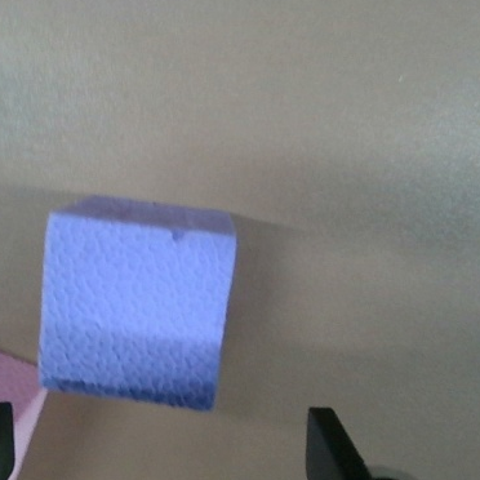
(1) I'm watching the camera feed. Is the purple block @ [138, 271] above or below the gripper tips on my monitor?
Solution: The purple block @ [138, 271] appears above the gripper tips in the photo.
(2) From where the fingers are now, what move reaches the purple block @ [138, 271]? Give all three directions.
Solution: 0.6 centimetres left, 5.4 centimetres up and 0.4 centimetres back to get there.
